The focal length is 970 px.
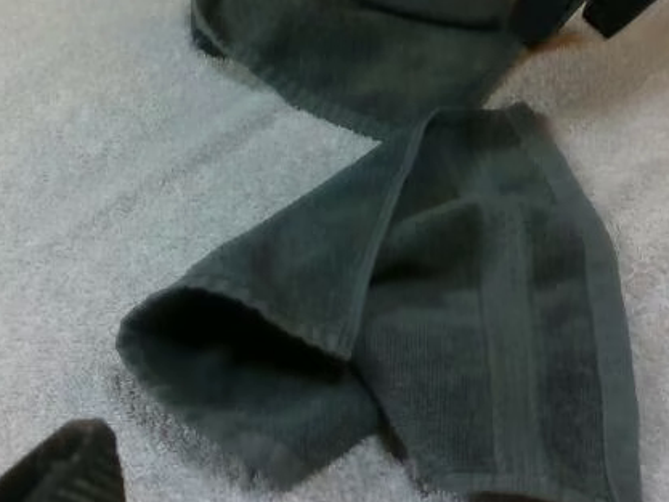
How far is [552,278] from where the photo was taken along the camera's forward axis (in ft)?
1.566

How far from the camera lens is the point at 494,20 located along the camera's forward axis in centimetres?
60.5

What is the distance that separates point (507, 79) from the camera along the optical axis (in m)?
0.587

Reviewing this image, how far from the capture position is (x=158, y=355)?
0.434m

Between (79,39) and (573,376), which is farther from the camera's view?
(79,39)

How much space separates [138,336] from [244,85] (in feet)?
0.685

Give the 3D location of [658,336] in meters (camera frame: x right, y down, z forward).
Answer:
(0.153, 0.040, 0.458)

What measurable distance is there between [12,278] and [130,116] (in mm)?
129

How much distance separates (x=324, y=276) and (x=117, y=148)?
174mm

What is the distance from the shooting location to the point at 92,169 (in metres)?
0.540

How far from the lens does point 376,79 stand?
57.1cm

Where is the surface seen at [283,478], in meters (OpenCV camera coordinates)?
(-0.021, 0.095, 0.412)

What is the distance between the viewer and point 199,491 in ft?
1.341

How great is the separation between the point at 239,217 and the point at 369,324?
10.8cm

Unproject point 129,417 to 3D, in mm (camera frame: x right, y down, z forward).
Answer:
(-90, 73, 433)

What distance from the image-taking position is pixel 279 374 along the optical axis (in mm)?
434

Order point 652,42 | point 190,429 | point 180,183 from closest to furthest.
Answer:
point 190,429 → point 180,183 → point 652,42

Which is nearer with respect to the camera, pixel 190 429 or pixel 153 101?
pixel 190 429

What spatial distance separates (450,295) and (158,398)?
0.142 metres

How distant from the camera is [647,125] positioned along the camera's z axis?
0.559m

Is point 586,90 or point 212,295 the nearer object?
point 212,295

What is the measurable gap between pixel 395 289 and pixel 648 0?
0.188 metres

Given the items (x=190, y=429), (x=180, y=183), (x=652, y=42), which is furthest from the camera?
(x=652, y=42)
